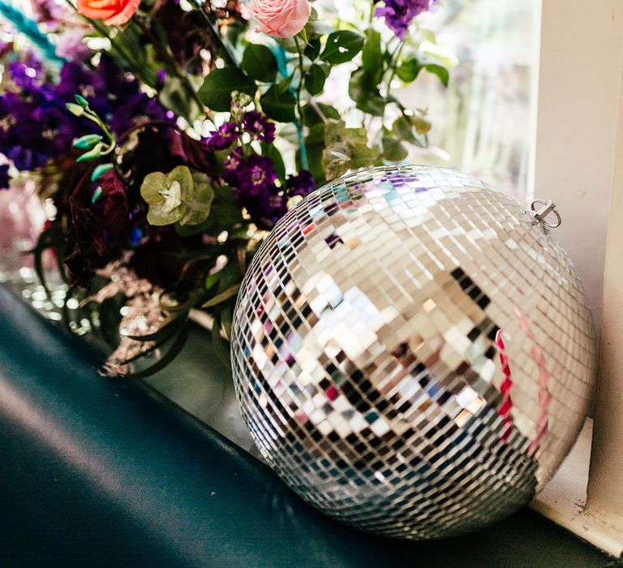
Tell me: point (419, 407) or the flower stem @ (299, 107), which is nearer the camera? point (419, 407)
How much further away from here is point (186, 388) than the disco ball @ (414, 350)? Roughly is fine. 35 cm
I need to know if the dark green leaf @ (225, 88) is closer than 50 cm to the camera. no
